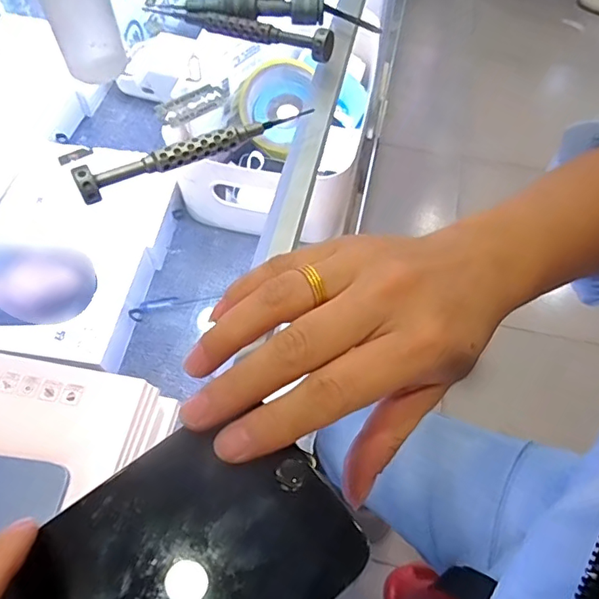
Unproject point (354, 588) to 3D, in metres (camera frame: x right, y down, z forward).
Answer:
(0.102, 0.532, 0.923)

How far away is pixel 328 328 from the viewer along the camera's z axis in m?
0.175

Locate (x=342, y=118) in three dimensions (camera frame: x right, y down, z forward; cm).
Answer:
(5.4, -22.8, 63.2)

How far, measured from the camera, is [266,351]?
0.176 meters

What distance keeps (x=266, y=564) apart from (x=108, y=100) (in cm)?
68.1

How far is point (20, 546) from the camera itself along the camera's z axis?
0.149 m

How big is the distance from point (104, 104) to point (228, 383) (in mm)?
633

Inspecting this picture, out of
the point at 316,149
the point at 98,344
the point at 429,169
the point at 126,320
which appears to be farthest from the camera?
the point at 429,169

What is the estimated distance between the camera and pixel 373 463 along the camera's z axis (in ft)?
0.630

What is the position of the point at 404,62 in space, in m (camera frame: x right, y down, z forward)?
(0.360, -0.812, 1.716)

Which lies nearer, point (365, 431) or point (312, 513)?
point (312, 513)

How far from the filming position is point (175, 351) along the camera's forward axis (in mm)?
506

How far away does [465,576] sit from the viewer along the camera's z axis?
1.511ft

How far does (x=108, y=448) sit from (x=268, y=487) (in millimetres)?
252

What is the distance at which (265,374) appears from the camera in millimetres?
173

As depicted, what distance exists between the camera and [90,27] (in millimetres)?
268

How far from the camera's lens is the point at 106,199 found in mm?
554

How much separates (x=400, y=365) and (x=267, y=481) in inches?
2.36

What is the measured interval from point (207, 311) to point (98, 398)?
0.160 m

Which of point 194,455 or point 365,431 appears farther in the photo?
point 365,431

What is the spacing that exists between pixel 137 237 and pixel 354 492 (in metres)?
0.405

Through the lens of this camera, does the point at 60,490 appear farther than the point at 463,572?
No

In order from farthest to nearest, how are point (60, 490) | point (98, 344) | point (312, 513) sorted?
point (98, 344)
point (60, 490)
point (312, 513)
